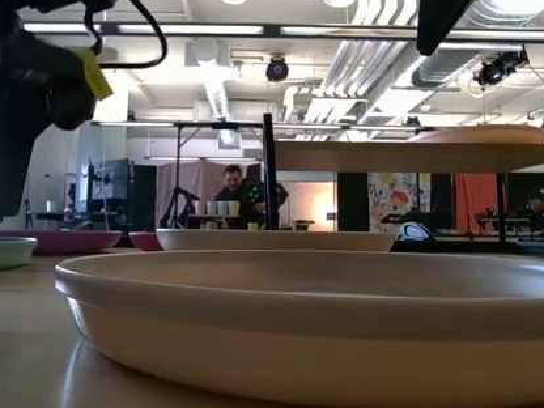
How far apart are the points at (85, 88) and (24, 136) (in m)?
0.06
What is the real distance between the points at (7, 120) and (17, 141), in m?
0.02
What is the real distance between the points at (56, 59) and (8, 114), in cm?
5.3
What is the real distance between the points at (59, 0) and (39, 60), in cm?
8.8
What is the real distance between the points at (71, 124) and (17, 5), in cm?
10.4
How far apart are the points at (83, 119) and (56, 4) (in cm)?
9.6
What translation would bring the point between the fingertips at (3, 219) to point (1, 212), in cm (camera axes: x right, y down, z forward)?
0.8, -0.6, -1.5
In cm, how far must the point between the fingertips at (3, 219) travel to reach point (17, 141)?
5.8
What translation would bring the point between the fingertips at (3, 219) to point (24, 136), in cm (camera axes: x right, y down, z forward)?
1.8, -6.0, -0.5
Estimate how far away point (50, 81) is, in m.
0.27
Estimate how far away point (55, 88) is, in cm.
34.3
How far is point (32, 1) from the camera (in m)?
0.32
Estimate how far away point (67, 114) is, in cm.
37.5
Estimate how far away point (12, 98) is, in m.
0.29
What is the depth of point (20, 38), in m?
0.26
